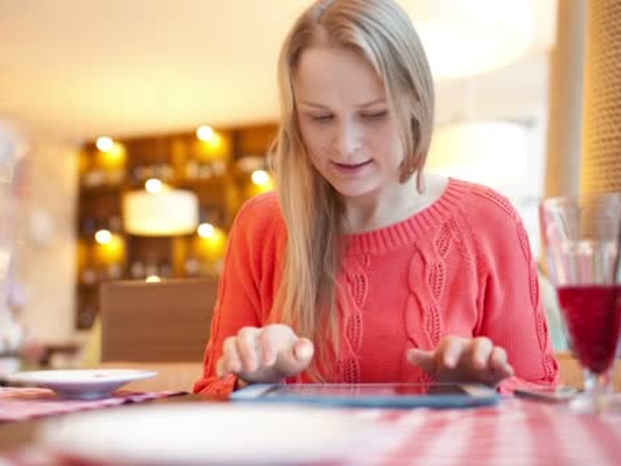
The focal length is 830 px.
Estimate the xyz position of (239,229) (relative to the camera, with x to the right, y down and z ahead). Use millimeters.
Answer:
(-123, -6, 1418)

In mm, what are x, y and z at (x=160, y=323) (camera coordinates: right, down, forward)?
(-403, 242, 2198)

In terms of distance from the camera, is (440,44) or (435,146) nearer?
(440,44)

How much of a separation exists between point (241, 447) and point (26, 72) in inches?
221

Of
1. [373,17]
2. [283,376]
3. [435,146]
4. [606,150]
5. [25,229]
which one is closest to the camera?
[25,229]

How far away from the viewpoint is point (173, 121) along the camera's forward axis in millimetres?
7137

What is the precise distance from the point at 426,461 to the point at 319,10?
896mm

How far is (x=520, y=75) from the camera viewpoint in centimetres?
594

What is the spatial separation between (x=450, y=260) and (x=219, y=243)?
6384mm

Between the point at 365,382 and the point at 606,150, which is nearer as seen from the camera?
the point at 365,382

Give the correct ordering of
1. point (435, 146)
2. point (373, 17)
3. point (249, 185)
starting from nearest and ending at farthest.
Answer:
point (373, 17) → point (435, 146) → point (249, 185)

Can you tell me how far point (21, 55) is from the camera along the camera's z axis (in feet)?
17.1

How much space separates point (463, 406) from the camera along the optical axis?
2.26 feet

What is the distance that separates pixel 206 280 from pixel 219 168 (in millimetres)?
5344

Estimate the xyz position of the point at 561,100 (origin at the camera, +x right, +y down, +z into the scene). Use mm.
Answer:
(893, -472, 2981)

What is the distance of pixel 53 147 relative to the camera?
7.45m

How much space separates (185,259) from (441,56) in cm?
476

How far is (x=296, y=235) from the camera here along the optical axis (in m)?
1.24

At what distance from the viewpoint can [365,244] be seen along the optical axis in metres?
1.28

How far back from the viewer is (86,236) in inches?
310

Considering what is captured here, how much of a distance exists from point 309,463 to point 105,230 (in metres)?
7.74

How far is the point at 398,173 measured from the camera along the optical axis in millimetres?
1276

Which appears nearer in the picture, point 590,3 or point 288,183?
point 288,183
